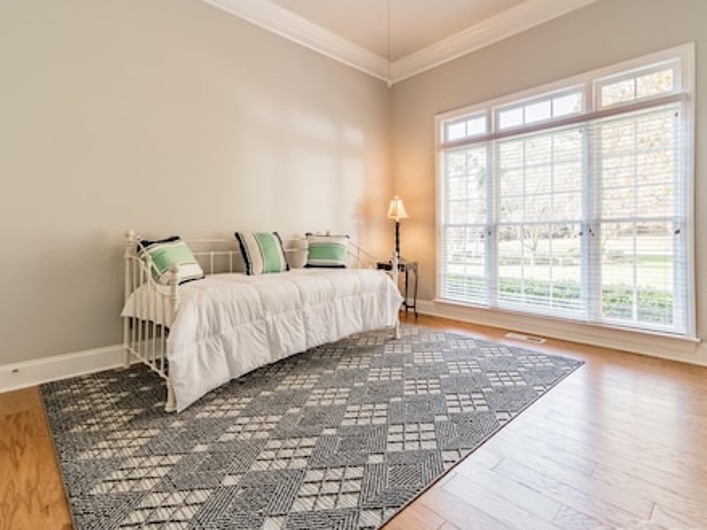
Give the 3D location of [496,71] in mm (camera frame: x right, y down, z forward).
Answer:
(1369, -1858, 3530)

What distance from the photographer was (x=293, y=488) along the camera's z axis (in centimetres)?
139

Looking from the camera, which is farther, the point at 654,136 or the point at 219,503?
the point at 654,136

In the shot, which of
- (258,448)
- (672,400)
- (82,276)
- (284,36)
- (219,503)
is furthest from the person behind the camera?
(284,36)

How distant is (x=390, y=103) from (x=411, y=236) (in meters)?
1.61

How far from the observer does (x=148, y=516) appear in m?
1.27

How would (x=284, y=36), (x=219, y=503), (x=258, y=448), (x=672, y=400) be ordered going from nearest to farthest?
(x=219, y=503) → (x=258, y=448) → (x=672, y=400) → (x=284, y=36)

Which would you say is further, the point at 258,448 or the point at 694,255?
the point at 694,255

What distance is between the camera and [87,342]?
2.57 metres

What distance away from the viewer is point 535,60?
3.27 m

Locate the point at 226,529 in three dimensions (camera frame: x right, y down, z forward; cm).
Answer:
(-38, 78, 121)

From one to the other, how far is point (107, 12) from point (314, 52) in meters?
1.81

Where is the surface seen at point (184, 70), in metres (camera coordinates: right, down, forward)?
(-1.29, -1.50, 2.85)

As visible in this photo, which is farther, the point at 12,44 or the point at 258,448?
the point at 12,44

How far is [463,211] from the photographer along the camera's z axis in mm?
3937

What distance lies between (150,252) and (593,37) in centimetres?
366

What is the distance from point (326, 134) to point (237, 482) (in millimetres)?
3224

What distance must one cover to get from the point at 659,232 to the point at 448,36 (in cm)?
263

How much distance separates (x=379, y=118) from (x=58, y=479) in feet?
13.3

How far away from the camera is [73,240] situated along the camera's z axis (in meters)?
2.46

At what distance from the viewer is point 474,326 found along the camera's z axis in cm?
373

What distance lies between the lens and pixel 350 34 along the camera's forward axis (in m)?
3.74

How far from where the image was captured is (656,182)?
8.93ft
